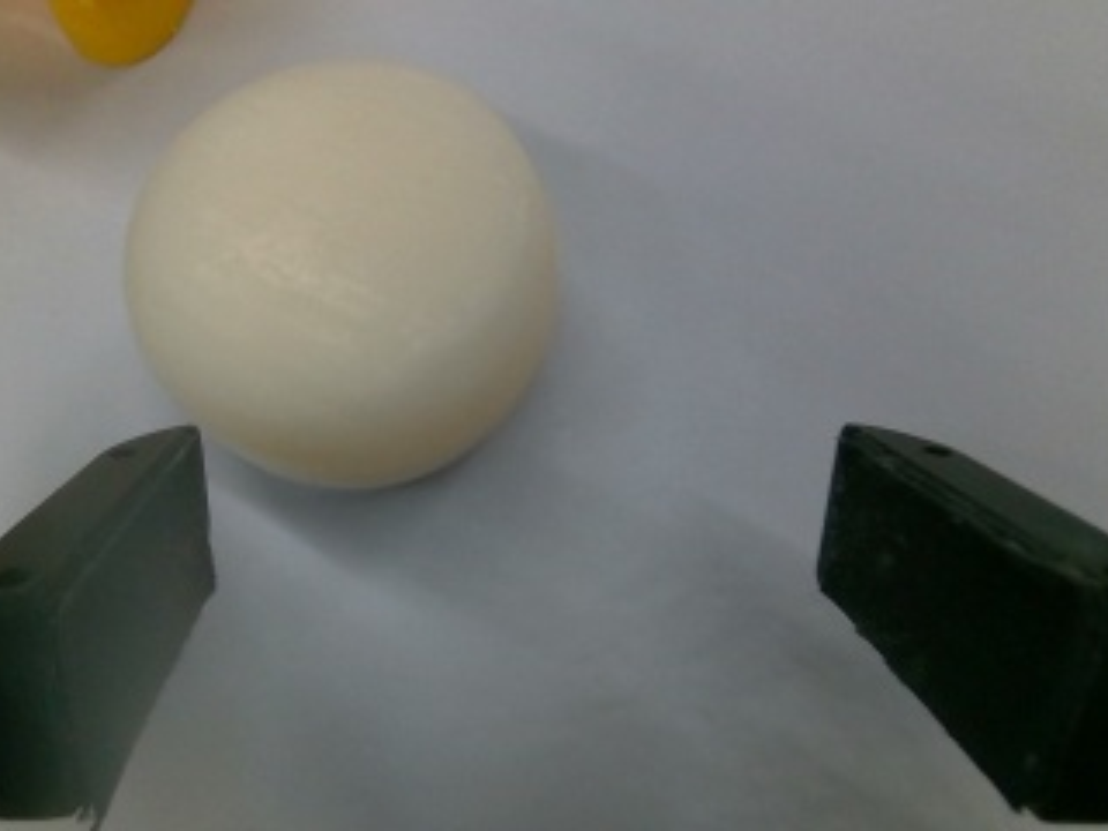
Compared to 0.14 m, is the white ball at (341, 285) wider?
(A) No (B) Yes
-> A
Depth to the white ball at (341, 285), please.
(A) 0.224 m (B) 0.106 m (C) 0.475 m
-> B
